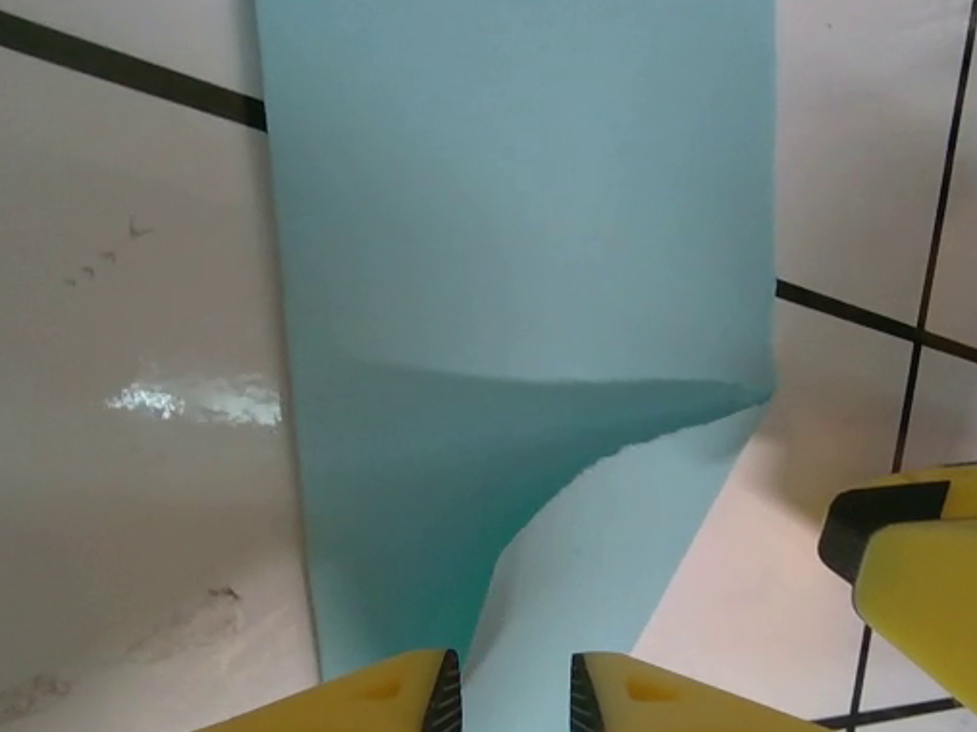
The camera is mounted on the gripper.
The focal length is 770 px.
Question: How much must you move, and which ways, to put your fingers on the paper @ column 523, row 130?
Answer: 0.001 m right, 0.058 m up, 0.063 m forward

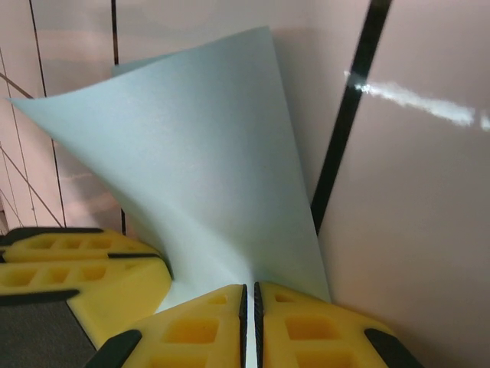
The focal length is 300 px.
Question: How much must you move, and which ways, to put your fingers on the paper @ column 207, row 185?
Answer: 0.013 m left, 0.032 m up, 0.013 m forward

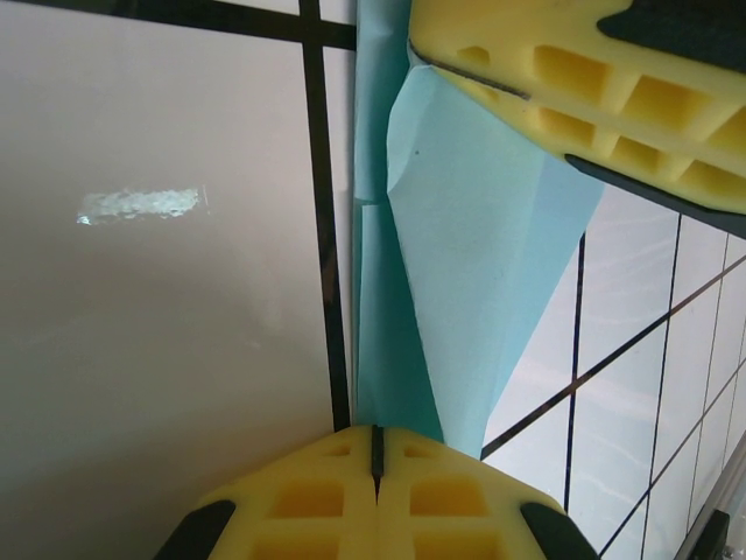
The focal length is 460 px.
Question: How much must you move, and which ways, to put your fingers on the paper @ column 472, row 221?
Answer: 0.019 m right, 0.042 m up, 0.020 m forward

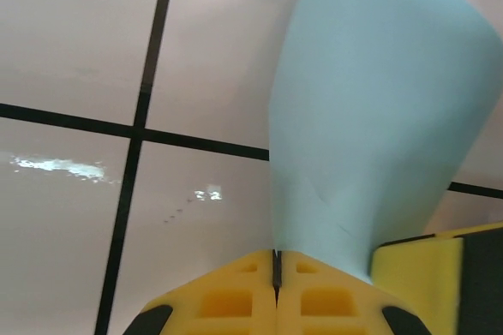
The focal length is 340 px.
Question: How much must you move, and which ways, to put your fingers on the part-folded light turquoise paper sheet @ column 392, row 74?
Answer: 0.048 m right, 0.036 m up, 0.070 m forward

